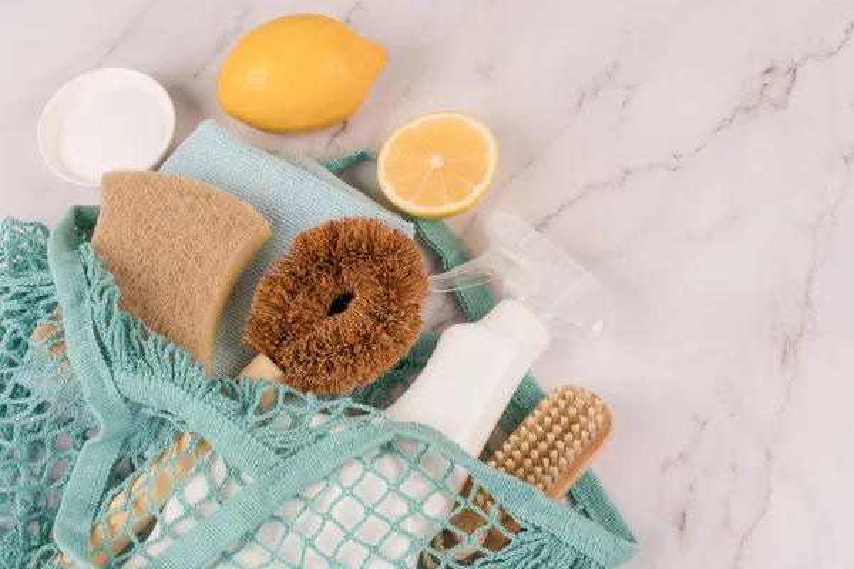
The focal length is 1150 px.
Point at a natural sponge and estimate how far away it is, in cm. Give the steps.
Position in the image: (175, 252)
Endpoints: (135, 172), (208, 366)
Size in pixels = √((208 - 135)² + (366 - 172)²) = 207 px
Actual size ≈ 10.3 cm
Depth = focal length · actual size / size in pixels = 1150 · 10.3 / 207 = 57.2 cm
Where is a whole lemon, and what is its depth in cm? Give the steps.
Position in the image: (298, 74)
Endpoints: (217, 91), (386, 56)
Size in pixels = √((386 - 217)² + (91 - 56)²) = 173 px
Actual size ≈ 9.1 cm
Depth = focal length · actual size / size in pixels = 1150 · 9.1 / 173 = 60.5 cm
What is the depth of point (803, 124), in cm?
63.6
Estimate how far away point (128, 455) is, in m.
0.570
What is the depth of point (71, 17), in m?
0.674
